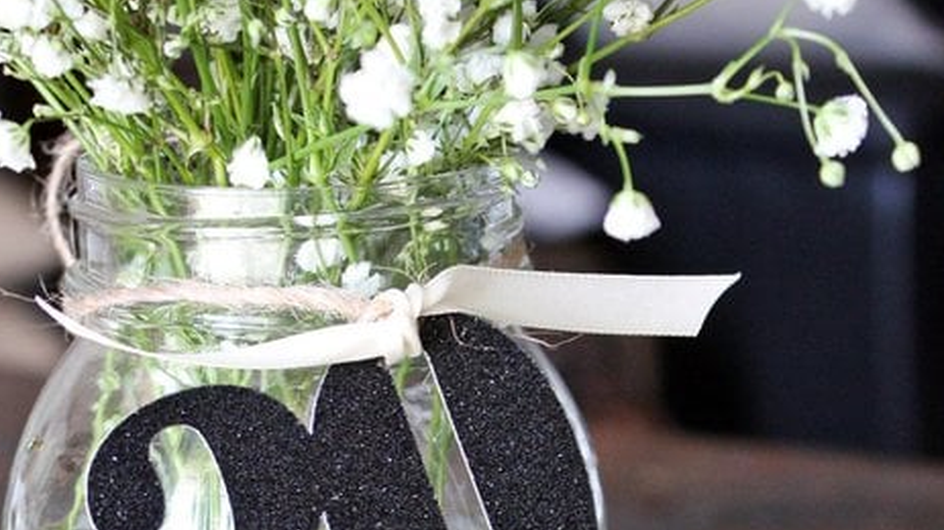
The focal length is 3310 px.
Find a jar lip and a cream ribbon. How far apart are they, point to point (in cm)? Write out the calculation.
Jar lip: pixel (284, 202), depth ≈ 47.9 cm
Cream ribbon: pixel (406, 308), depth ≈ 48.3 cm
Gap across the image ≈ 2.3 cm
Depth gap = 48.3 − 47.9 = 0.4 cm
Total distance = √(gap across the image² + depth gap²) = √(2.3² + 0.4²) = 2.3 cm
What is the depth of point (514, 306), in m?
0.498
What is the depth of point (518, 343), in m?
0.514
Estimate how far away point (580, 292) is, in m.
0.499
